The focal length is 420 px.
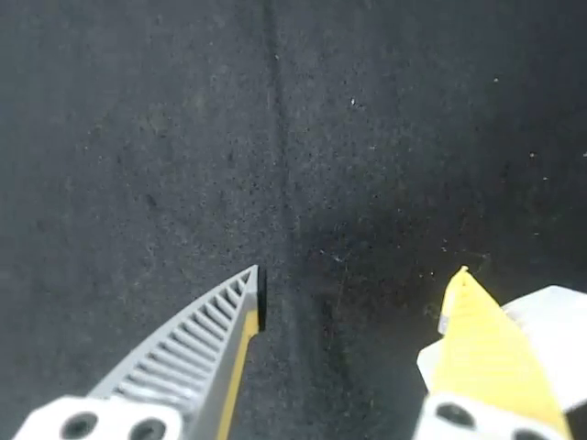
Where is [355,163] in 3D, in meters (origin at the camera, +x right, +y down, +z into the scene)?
(0.023, -0.017, 0.136)

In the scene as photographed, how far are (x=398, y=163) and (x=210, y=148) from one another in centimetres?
6.4

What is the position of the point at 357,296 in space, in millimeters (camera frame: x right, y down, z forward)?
(24, 26, 135)

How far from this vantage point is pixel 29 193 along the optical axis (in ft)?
0.53

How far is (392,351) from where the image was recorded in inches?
5.24

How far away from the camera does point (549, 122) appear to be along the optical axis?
12.4 centimetres

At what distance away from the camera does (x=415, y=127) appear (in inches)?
5.20

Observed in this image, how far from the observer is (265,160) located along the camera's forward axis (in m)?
0.14

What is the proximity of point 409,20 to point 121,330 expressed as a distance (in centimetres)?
14.5

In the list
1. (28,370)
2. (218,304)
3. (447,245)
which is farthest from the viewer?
(28,370)

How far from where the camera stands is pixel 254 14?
0.471ft

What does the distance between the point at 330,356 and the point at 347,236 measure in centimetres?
4.0

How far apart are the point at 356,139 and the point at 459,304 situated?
62 millimetres

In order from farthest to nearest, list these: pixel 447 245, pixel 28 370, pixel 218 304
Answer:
pixel 28 370, pixel 447 245, pixel 218 304

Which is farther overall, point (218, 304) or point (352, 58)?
point (352, 58)

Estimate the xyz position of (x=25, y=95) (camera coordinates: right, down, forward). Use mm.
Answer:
(-100, -46, 162)

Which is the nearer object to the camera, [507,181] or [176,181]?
[507,181]

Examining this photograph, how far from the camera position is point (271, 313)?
5.56 inches

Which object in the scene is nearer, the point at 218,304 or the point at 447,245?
the point at 218,304

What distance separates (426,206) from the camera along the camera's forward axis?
0.13 m

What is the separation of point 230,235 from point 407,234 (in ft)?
0.19

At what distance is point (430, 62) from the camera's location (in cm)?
13.1

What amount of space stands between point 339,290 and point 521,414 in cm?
7.0
